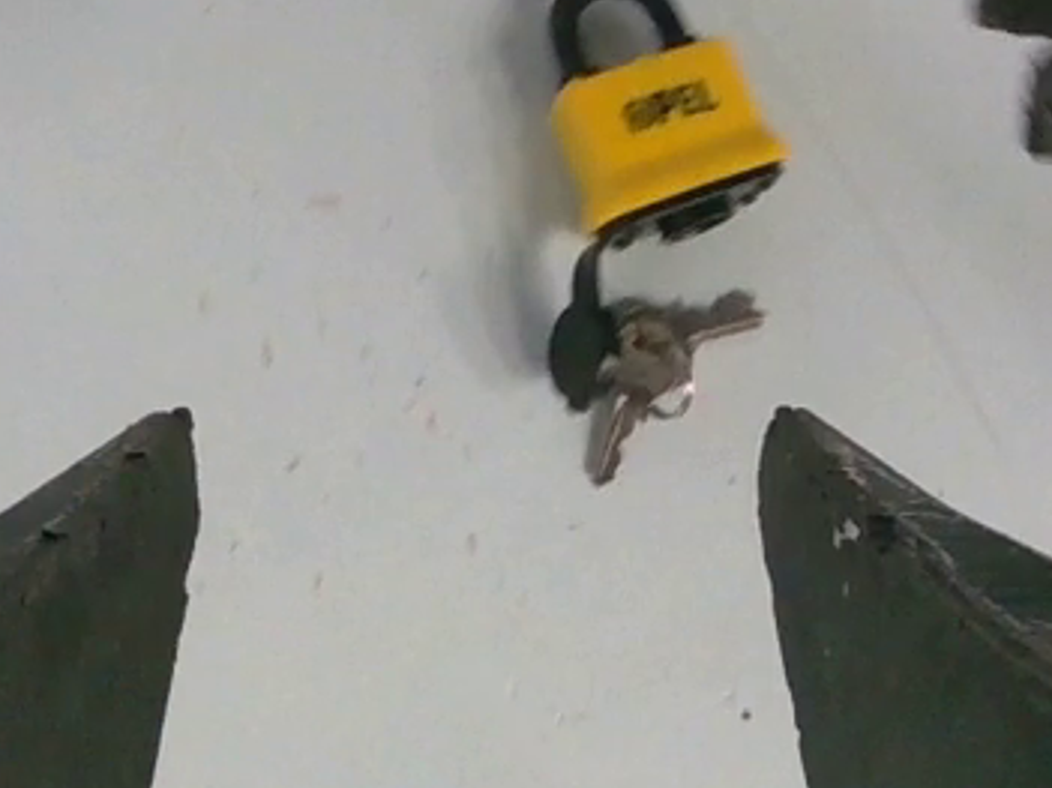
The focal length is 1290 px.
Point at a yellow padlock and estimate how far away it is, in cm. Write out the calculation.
Pixel: (678, 154)
Endpoints: (564, 147), (728, 55)
Apparent size = √((728 - 564)² + (147 - 55)²) = 188 px
Real size ≈ 4.5 cm
Depth = focal length × real size / apparent size = 1290 × 4.5 / 188 = 30.9 cm
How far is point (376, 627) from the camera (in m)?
0.282
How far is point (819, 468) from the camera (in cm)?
12.4
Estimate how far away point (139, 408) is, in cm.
27.6
